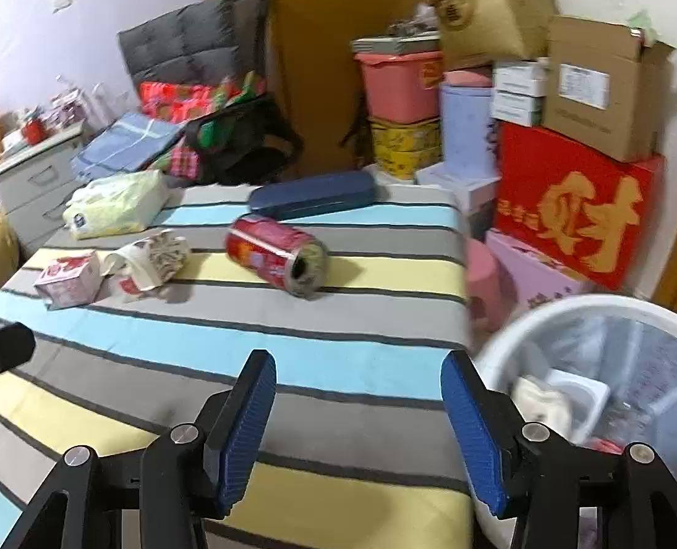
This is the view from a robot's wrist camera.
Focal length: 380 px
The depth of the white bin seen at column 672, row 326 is 0.216 m.
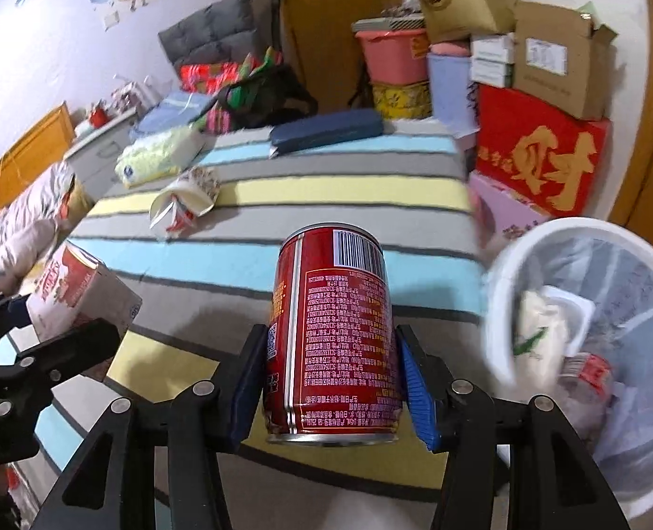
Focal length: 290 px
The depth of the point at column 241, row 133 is 0.411 m.
